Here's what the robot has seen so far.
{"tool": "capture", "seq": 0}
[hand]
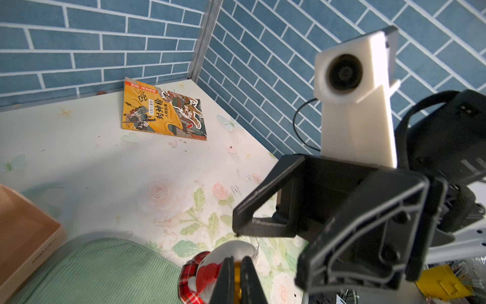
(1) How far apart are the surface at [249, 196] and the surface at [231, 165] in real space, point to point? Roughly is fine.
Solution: Estimated: 417mm.
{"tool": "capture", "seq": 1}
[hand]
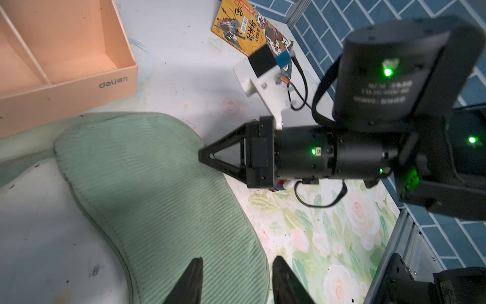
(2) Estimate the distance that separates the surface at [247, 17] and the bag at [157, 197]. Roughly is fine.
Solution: Looks like 458mm.
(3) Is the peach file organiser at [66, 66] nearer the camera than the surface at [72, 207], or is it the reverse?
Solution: The surface at [72, 207] is closer.
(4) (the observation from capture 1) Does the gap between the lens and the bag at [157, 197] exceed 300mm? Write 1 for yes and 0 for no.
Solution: 0
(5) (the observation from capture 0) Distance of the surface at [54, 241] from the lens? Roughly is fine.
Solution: That's 234mm.
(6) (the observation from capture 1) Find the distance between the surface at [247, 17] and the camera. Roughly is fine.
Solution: I'd say 427mm.
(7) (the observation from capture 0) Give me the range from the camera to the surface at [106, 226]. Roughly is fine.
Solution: Its depth is about 297mm.
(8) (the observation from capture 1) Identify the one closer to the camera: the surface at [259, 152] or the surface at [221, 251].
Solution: The surface at [259, 152], it seems.
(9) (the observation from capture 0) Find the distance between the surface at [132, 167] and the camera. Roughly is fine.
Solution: I'd estimate 378mm.
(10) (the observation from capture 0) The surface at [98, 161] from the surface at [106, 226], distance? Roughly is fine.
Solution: Straight line: 133mm.
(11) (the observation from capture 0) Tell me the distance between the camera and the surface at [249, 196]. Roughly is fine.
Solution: The depth is 115mm.
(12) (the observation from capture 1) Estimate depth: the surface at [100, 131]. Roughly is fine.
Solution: Around 191mm.
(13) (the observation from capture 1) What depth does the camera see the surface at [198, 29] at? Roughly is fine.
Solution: About 349mm from the camera.
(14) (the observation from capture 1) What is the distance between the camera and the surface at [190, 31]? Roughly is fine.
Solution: 334mm.
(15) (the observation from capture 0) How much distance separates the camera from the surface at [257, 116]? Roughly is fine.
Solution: Close to 684mm.
